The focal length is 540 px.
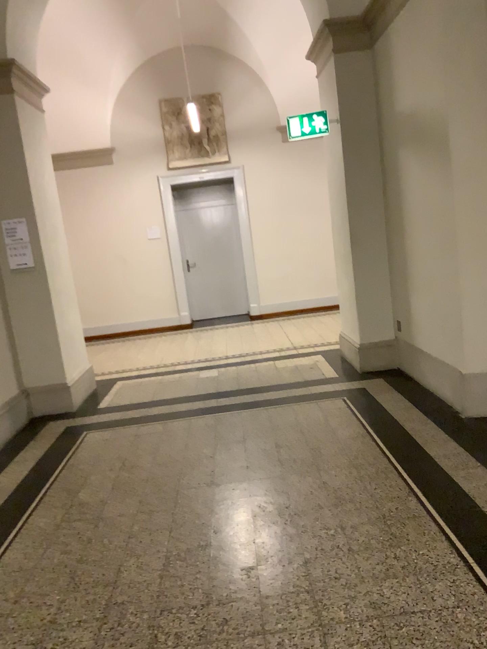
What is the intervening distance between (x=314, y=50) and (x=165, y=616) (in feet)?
14.6

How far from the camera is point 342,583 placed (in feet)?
6.73

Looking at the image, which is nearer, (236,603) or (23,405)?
(236,603)

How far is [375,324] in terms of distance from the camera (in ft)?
15.9

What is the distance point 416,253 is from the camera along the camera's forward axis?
13.3 ft

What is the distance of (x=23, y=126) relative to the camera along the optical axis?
4633mm

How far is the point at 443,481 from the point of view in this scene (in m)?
2.69

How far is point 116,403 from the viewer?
4766 millimetres

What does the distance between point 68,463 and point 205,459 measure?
929 mm

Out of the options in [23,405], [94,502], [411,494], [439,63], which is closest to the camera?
[411,494]

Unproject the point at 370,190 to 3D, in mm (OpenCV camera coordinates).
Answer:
(1123, -1117, 4742)

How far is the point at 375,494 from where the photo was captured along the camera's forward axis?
267 centimetres

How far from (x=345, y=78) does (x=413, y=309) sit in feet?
6.70

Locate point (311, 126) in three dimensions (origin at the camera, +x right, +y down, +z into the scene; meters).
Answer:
(0.62, -1.70, 4.82)

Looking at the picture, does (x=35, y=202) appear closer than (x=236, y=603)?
No

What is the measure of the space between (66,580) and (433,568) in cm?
151

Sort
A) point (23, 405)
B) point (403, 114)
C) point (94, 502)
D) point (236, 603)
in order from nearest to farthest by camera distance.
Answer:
point (236, 603) < point (94, 502) < point (403, 114) < point (23, 405)

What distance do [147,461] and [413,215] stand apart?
2.58m

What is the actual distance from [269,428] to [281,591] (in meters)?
1.71

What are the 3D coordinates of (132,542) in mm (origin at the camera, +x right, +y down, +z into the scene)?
(-514, 1047, 2512)

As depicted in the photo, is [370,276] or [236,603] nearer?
[236,603]

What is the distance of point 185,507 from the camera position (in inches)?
110

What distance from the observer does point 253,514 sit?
2.62 metres
